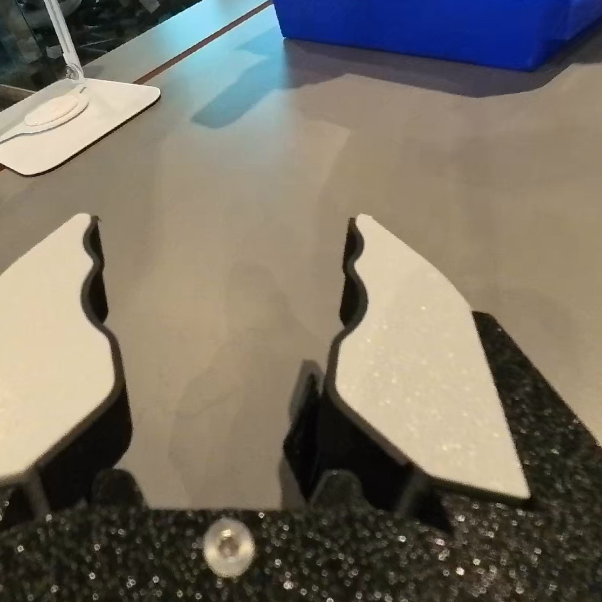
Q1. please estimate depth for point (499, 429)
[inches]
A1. 3.0

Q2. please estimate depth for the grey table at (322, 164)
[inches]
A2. 11.2

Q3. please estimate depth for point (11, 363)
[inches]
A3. 2.8

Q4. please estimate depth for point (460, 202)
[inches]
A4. 9.6

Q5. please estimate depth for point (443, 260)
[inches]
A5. 8.6

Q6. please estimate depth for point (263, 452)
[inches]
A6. 6.7

